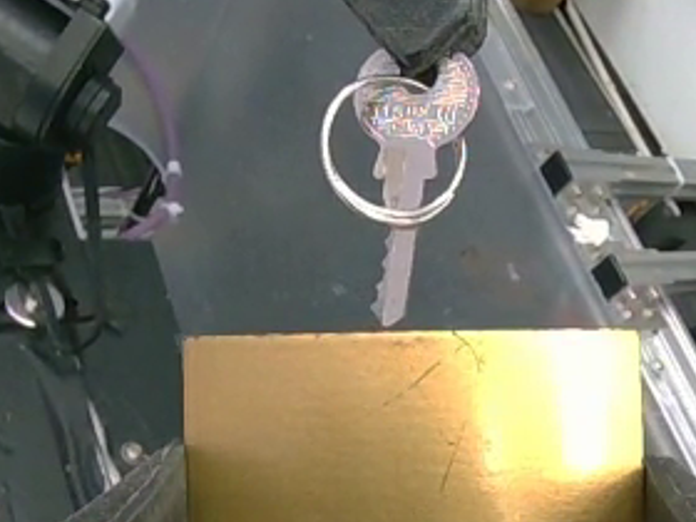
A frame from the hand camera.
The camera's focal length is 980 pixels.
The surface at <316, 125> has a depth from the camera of 75.4 cm.
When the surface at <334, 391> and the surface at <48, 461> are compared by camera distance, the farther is the surface at <48, 461>.
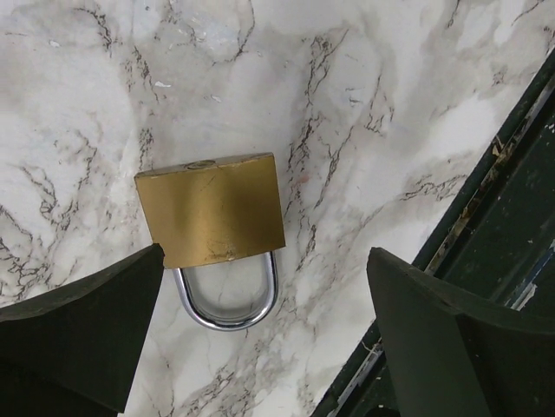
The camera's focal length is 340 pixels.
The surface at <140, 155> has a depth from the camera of 16.7 cm.
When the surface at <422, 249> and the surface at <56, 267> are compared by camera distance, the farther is the surface at <422, 249>.
